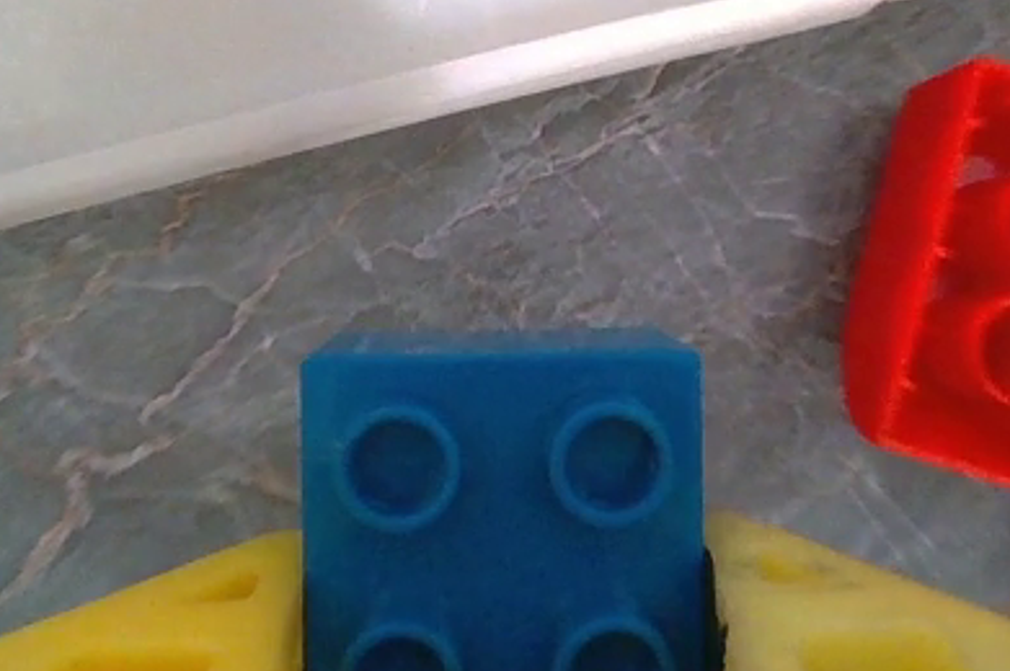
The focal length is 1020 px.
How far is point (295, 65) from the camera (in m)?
0.10
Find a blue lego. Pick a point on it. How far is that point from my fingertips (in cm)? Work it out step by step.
Where the fingertips would meet: at (519, 577), depth ≈ 9.4 cm
Blue lego: at (510, 649), depth ≈ 7.7 cm
Ahead = object depth - fingertip depth = 7.7 - 9.4 = -1.7 cm
Right of the fingertips ≈ -0.1 cm
Down from the fingertips ≈ 0.0 cm
Distance = √(ahead² + right² + down²) = √((-1.7)² + (-0.1)² + 0.0²) = 1.7 cm
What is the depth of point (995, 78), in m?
0.12
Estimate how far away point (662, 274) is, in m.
0.14
